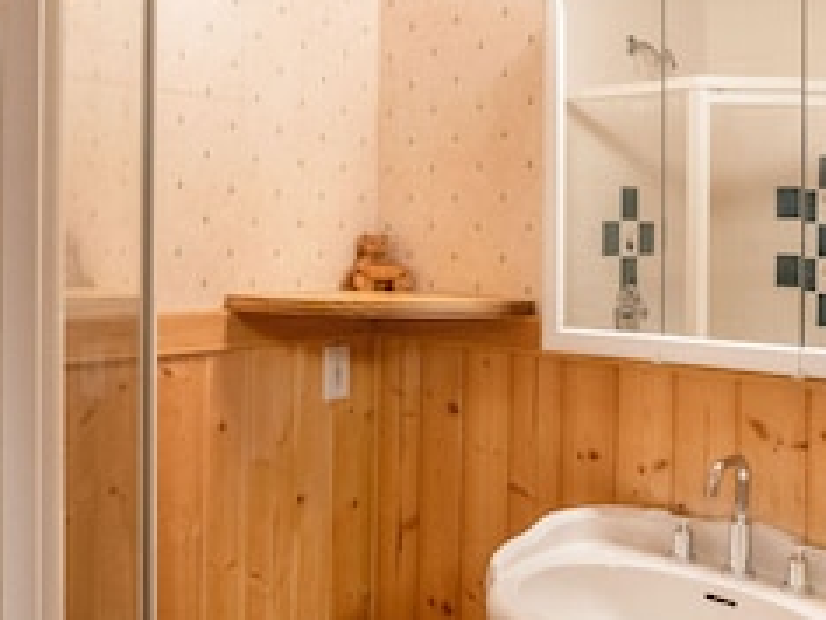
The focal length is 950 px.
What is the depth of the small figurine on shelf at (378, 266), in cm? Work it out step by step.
Endpoints: (344, 280), (414, 280)
True size ≈ 16.0 cm
Size in the image = 414 - 344 = 70 px
Distance from the camera = focal length * true size / size in the image = 950 * 16.0 / 70 = 217.1 cm
